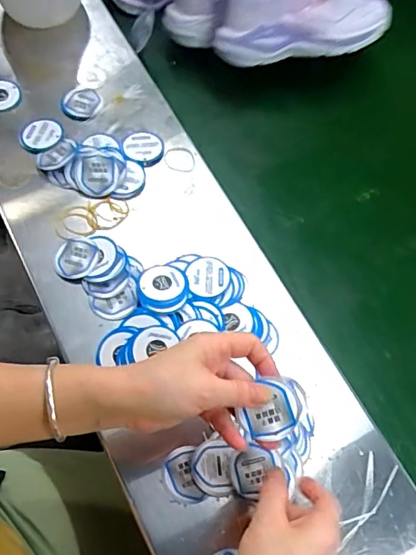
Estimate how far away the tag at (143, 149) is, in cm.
58.2
